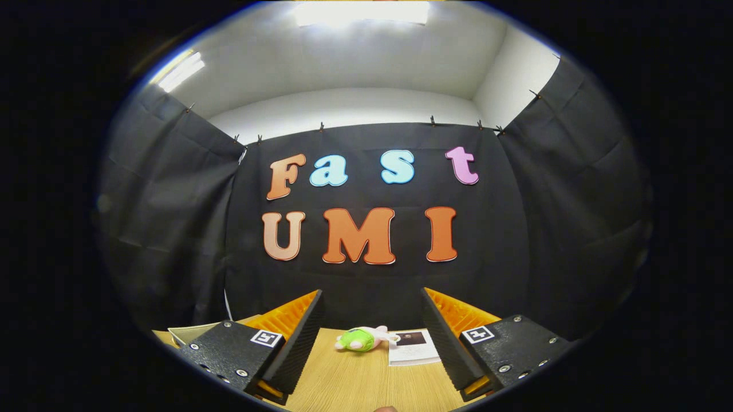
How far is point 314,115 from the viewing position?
1609 mm

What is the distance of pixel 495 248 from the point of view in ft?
2.739

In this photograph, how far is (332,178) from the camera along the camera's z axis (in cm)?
108.4

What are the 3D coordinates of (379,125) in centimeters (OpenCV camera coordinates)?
(5.8, -73.7, 123.8)

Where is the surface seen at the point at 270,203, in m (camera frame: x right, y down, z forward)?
(-0.650, -0.072, 1.074)

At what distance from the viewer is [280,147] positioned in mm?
1267

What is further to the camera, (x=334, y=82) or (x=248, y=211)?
(x=334, y=82)

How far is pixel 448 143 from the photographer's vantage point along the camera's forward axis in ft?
3.712

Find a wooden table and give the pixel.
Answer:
(355, 377)

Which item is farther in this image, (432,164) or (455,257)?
(432,164)

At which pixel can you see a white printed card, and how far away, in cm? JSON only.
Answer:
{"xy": [412, 347], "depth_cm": 46.3}

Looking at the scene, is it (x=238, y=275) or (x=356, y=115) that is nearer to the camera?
(x=238, y=275)

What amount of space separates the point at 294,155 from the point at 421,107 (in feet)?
4.656

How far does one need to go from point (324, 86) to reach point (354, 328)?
259.4 centimetres

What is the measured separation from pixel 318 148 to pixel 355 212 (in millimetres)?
629

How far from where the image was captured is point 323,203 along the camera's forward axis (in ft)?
3.386

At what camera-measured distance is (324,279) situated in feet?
2.853

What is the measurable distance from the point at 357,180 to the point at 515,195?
3.245ft

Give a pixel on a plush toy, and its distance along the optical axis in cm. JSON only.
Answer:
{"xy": [362, 339], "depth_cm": 46.4}

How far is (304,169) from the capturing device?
114.7 cm
